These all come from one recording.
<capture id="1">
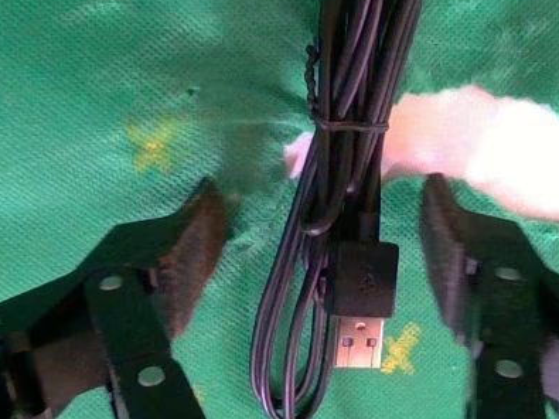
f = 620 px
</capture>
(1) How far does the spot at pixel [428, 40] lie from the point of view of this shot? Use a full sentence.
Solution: Looking through the camera, the spot at pixel [428, 40] is about 160 millimeters away.
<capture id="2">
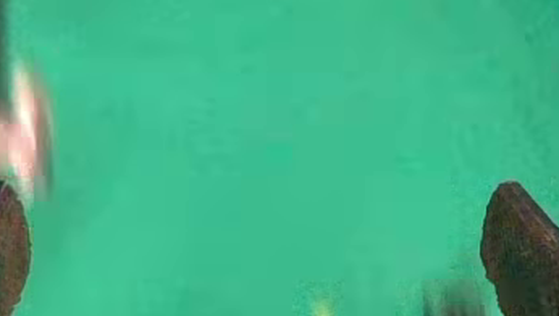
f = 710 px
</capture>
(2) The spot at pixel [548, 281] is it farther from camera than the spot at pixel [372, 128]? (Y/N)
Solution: N
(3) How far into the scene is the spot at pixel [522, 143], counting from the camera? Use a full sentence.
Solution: In camera coordinates, the spot at pixel [522, 143] has a depth of 447 millimeters.
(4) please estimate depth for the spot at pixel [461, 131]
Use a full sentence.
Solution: The estimated depth of the spot at pixel [461, 131] from the camera is 447 millimeters.
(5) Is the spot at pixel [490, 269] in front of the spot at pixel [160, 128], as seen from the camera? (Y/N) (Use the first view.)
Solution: Y
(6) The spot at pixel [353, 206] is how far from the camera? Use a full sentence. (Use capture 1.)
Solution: The estimated depth of the spot at pixel [353, 206] from the camera is 153 millimeters.
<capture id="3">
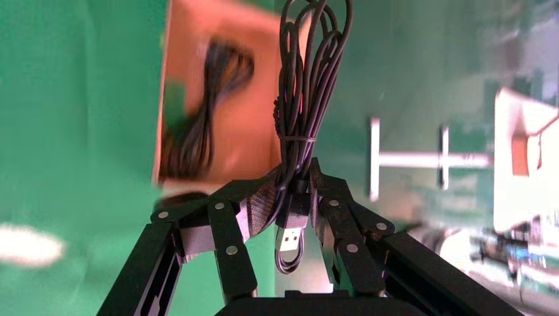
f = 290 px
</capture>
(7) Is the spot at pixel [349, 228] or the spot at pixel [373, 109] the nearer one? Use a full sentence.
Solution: Of the spot at pixel [349, 228] and the spot at pixel [373, 109], the shallower in depth is the spot at pixel [349, 228].
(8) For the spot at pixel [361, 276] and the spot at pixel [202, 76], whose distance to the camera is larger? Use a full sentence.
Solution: Ranking the spot at pixel [361, 276] and the spot at pixel [202, 76] by depth, the farther comes out as the spot at pixel [202, 76].
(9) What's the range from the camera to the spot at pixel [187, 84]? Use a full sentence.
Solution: From where the picture was taken, the spot at pixel [187, 84] is about 356 millimeters away.
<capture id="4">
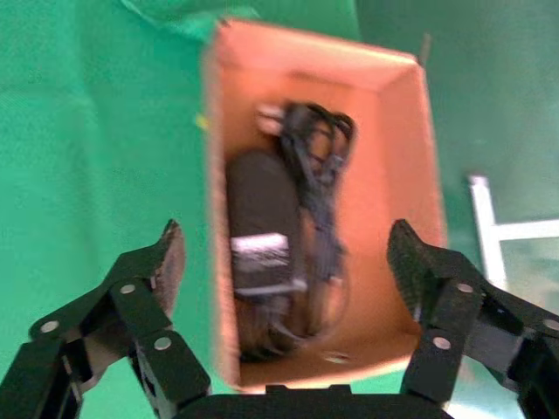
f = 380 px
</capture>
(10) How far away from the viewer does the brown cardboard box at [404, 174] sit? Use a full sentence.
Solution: The brown cardboard box at [404, 174] is at a depth of 346 millimeters.
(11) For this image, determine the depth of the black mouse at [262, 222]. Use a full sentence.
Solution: The black mouse at [262, 222] appears at a camera distance of 269 millimeters.
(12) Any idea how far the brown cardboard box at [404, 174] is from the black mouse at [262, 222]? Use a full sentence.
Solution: The distance of the brown cardboard box at [404, 174] from the black mouse at [262, 222] is about 151 millimeters.
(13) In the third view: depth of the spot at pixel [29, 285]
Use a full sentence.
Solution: The camera sees the spot at pixel [29, 285] at a depth of 284 millimeters.
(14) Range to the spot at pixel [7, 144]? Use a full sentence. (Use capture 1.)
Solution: The z-distance from the camera to the spot at pixel [7, 144] is 156 millimeters.
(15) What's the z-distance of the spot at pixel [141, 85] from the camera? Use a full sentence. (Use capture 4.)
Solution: The distance from the camera to the spot at pixel [141, 85] comes out to 269 millimeters.
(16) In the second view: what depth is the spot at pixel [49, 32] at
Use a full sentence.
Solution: The distance between the lens and the spot at pixel [49, 32] is 448 millimeters.
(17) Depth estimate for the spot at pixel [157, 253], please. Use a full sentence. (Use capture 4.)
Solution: The camera is separated from the spot at pixel [157, 253] by 124 millimeters.
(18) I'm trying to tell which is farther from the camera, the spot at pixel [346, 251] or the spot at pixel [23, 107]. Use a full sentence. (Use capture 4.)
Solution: Of the two, the spot at pixel [346, 251] and the spot at pixel [23, 107], the farther is the spot at pixel [346, 251].
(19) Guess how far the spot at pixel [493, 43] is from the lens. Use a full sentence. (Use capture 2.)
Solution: The spot at pixel [493, 43] has a depth from the camera of 482 millimeters.
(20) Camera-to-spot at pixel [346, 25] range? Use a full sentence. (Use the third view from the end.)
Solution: The distance between the lens and the spot at pixel [346, 25] is 477 millimeters.
